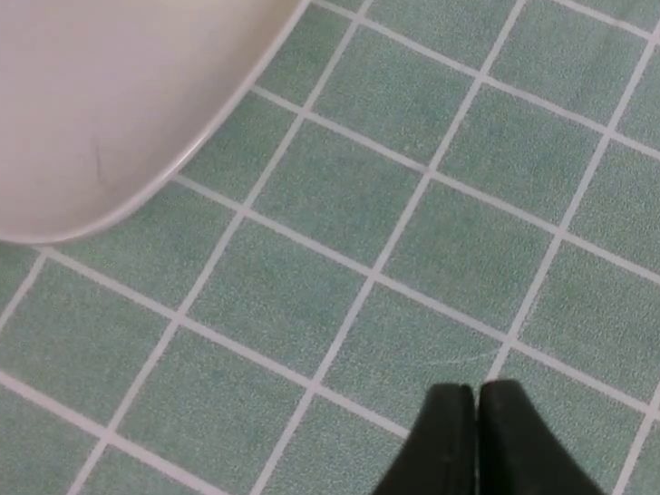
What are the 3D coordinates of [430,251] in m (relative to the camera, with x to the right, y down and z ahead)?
(0.031, 0.001, 0.251)

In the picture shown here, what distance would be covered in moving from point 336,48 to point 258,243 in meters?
0.069

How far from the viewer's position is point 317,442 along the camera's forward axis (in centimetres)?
24.2

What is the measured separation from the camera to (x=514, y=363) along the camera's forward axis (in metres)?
0.240

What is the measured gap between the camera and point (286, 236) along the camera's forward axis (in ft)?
0.845

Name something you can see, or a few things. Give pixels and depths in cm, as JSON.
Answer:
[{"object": "cloth", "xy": [612, 163], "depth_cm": 24.9}]

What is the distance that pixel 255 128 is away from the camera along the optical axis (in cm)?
26.7

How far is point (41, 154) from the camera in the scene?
273mm

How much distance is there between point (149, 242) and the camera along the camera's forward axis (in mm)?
262

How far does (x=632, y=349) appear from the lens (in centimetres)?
23.7

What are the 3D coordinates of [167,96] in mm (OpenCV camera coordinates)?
(-53, -49, 274)

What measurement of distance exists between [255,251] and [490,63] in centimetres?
9.6

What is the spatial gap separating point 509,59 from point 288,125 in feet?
0.245

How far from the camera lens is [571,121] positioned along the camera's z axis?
0.831ft

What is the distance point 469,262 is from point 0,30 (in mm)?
174
